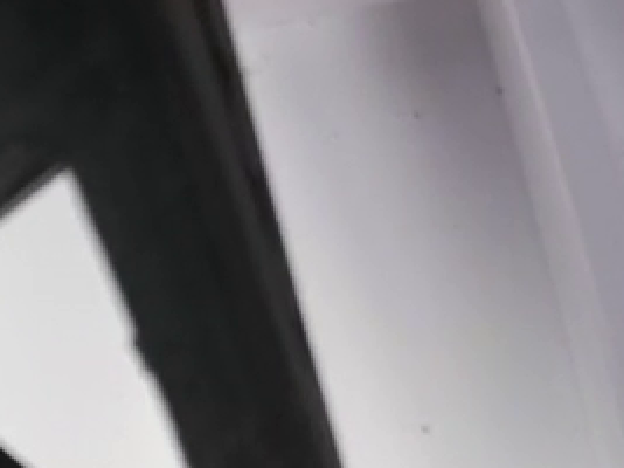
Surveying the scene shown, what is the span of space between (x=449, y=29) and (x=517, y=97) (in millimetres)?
28

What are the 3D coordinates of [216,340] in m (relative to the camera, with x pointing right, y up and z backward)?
(-0.007, -0.007, -0.082)

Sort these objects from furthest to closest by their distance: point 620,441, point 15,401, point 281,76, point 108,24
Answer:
1. point 281,76
2. point 15,401
3. point 620,441
4. point 108,24

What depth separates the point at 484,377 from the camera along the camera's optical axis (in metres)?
0.248

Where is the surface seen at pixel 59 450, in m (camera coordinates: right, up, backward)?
(-0.054, -0.047, -0.250)

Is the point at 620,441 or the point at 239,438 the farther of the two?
the point at 620,441

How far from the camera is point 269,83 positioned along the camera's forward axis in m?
0.284

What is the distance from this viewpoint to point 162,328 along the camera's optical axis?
0.081 metres

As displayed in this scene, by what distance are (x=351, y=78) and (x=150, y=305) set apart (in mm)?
207

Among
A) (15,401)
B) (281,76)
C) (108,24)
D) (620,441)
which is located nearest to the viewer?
(108,24)

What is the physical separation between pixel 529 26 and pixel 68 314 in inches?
5.04

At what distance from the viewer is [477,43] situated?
282 mm

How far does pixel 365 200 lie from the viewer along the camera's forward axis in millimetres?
268

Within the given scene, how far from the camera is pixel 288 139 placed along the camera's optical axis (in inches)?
10.90

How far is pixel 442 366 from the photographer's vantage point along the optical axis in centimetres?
25.0

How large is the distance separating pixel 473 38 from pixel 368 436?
0.100m

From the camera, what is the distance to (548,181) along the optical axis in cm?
25.7

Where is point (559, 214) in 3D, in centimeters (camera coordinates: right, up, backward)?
(5.3, 0.4, -25.5)

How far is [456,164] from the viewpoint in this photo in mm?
269

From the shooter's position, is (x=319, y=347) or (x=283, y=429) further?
(x=319, y=347)

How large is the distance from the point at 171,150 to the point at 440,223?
0.627 ft

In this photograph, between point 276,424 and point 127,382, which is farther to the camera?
point 127,382
